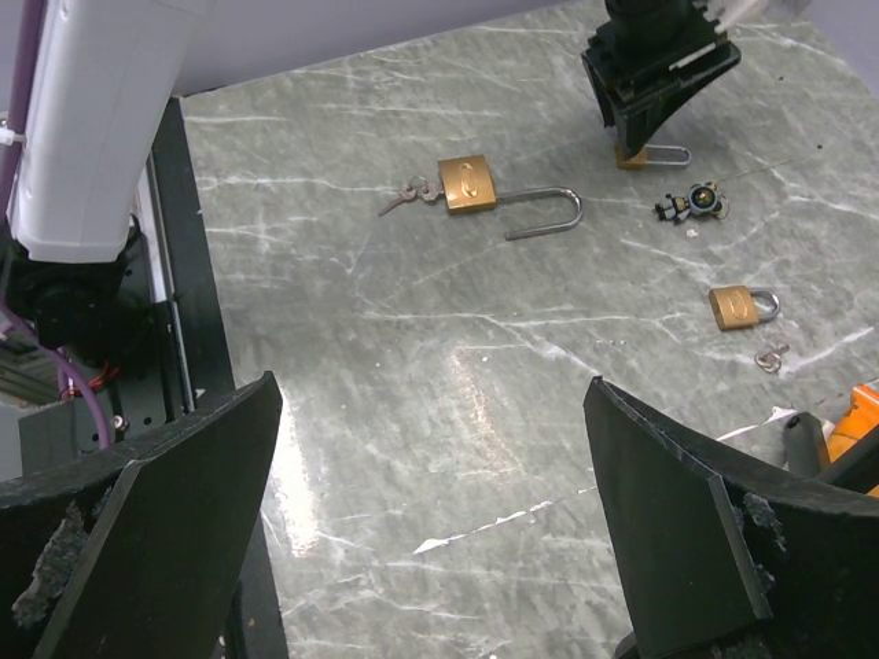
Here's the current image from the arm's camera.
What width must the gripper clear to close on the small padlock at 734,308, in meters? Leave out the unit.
0.037
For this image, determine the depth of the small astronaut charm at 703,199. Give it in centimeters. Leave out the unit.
49.6
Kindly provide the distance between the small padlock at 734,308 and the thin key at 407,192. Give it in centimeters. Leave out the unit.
31.2
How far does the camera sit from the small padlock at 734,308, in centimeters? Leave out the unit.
46.1
